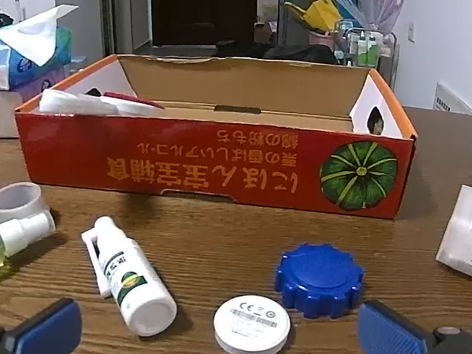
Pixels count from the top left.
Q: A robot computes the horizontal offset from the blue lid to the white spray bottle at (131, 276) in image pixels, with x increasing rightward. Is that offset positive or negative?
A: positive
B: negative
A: B
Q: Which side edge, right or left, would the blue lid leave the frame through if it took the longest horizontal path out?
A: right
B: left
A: B
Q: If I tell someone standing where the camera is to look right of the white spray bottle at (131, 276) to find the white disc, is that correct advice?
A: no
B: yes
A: B
